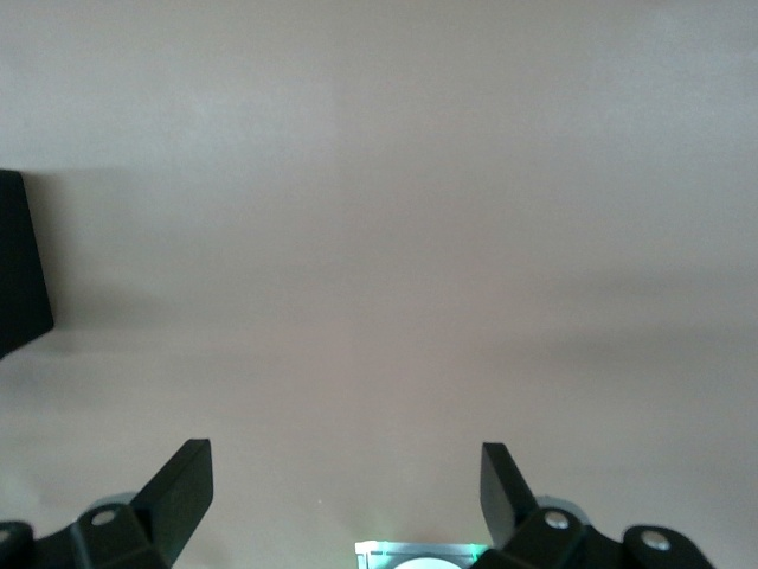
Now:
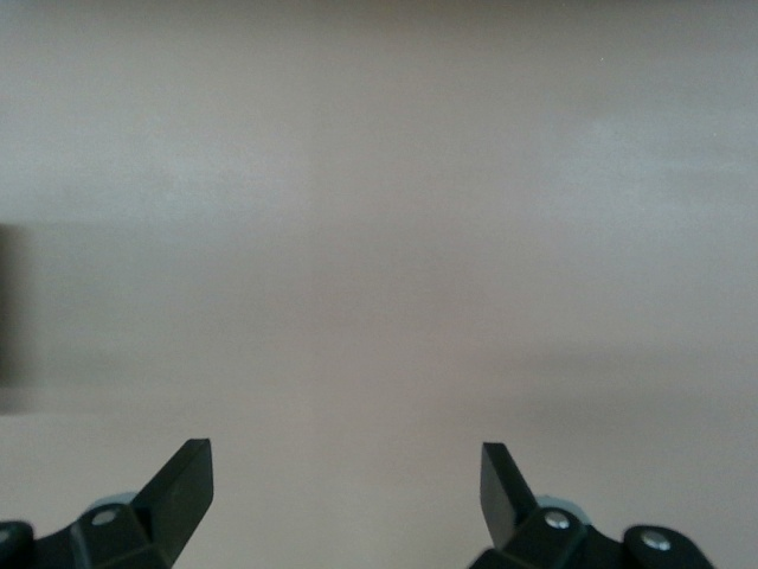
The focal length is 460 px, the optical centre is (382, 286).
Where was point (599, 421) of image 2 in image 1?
[651, 349]
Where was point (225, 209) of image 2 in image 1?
[250, 143]
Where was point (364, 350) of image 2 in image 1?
[400, 283]
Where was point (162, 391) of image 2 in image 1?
[206, 330]
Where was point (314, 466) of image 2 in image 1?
[356, 398]
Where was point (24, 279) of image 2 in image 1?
[66, 226]
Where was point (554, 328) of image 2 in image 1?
[604, 254]
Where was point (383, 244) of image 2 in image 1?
[416, 171]
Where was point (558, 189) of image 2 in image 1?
[611, 96]
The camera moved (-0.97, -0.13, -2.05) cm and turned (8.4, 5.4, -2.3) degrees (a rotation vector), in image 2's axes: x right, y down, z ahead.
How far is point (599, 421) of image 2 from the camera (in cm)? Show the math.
Same point in image 1: (651, 349)
Lens distortion: small
Corrected for the turn = (651, 349) rotated by (-8.4, -5.4, 2.3) degrees = (599, 425)
Shift in y = 425 - 421 = 4 px, too small to triangulate
Estimated depth ≈ 59.9 cm
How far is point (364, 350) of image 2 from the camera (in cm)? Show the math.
Same point in image 1: (400, 283)
Lens distortion: small
Corrected for the turn = (400, 283) rotated by (-8.4, -5.4, 2.3) degrees = (355, 351)
Shift in x = 355 - 364 = -9 px, too small to triangulate
Estimated depth ≈ 59.2 cm
